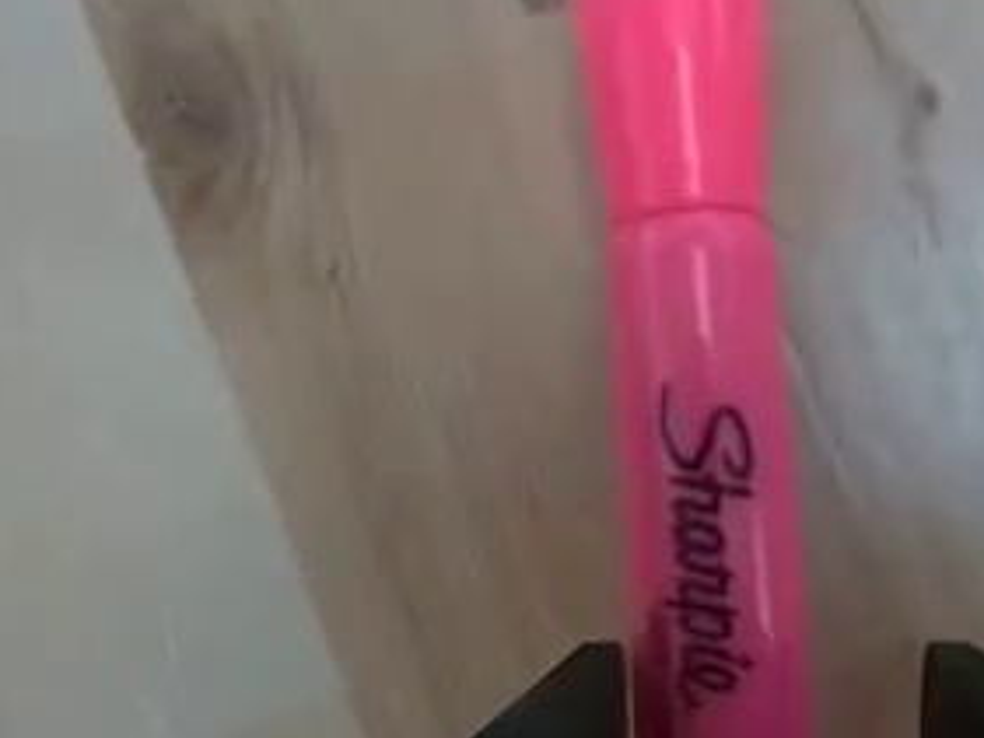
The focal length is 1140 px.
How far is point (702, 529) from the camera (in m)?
0.103
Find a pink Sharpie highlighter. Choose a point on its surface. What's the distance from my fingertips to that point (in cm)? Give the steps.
Where the fingertips would meet: pixel (776, 679), depth ≈ 10.9 cm
Pink Sharpie highlighter: pixel (691, 515), depth ≈ 10.3 cm
Ahead = object depth − fingertip depth = 10.3 − 10.9 = -0.6 cm
Right of the fingertips ≈ -0.8 cm
Down from the fingertips ≈ -1.6 cm
Distance = √(ahead² + right² + down²) = √((-0.6)² + (-0.8)² + (-1.6)²) = 1.9 cm
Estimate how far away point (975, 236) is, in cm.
11.6
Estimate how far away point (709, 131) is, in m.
0.104
